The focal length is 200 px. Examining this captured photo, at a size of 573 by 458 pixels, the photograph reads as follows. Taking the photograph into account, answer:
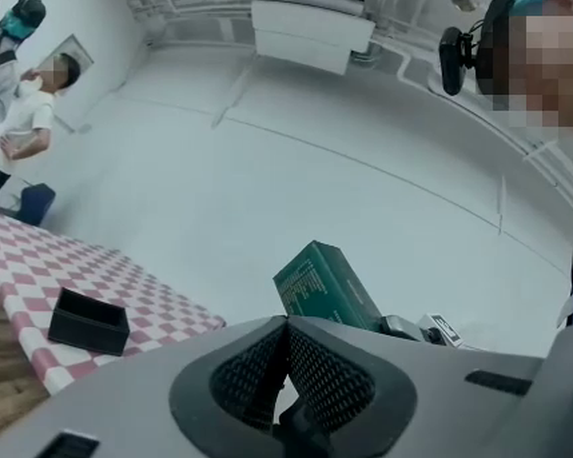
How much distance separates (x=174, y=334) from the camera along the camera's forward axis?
27.73 inches

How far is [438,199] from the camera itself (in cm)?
129.8

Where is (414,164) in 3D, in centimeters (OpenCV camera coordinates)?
(99.9, -48.5, 136.5)

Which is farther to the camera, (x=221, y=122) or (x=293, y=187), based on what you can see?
(x=221, y=122)

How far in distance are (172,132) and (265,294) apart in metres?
1.54

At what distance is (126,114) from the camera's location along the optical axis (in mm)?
1627

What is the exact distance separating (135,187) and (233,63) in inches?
63.07

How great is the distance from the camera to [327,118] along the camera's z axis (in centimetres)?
148.1

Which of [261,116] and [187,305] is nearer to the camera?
[187,305]

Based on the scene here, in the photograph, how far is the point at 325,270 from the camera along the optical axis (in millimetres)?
219

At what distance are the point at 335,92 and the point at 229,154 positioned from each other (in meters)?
1.10

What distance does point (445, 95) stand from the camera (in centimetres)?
106.7

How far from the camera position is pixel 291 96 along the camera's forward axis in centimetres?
155.0

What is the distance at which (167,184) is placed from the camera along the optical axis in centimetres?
139.9

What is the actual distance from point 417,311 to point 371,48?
198.0cm

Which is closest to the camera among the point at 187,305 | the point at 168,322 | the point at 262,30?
the point at 168,322

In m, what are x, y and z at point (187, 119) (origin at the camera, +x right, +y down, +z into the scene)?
(-0.887, -0.971, 1.541)

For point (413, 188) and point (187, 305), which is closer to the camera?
point (187, 305)

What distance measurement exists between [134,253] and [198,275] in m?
0.57

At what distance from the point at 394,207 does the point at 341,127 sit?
2.458ft

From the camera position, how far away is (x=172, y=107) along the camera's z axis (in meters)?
1.59

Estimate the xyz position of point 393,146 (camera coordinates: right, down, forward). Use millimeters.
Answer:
(848, -645, 1405)

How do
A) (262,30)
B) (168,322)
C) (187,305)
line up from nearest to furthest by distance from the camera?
(168,322) → (187,305) → (262,30)
